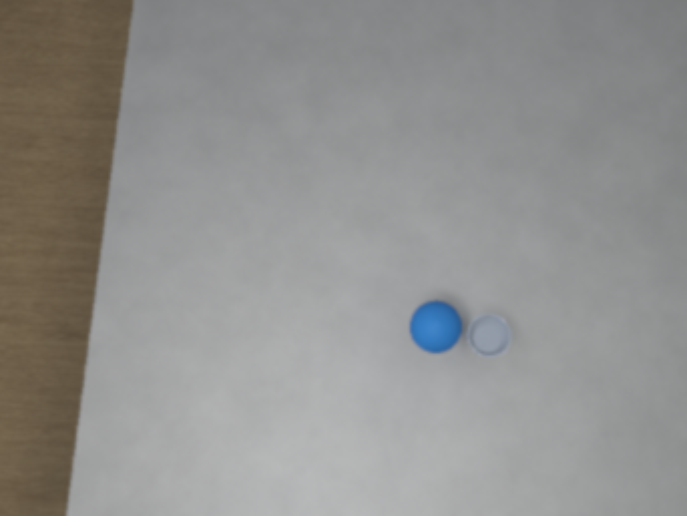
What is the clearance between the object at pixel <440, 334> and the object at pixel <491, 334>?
Around 0.010 metres
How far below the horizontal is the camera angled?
Around 72°
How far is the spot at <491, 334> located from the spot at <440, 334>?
Around 0.096 metres
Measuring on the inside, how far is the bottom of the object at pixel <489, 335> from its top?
Around 0.019 metres
